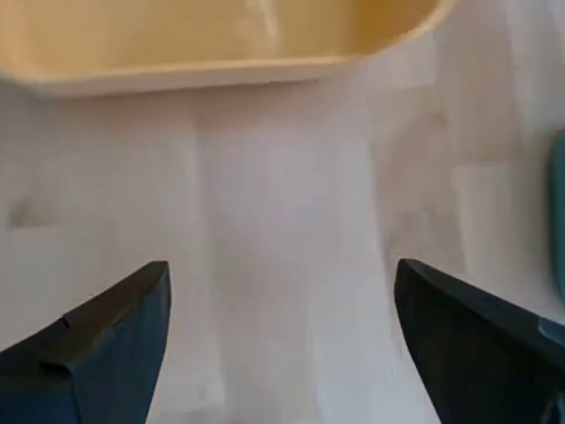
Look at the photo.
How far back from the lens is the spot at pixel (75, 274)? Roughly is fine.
Approximately 8 in.
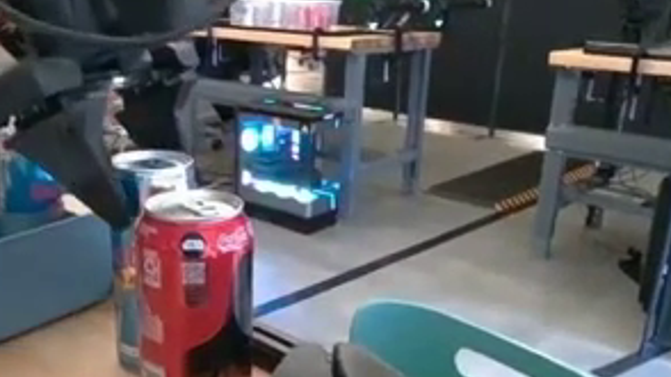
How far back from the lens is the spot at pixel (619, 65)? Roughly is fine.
Approximately 109 in.
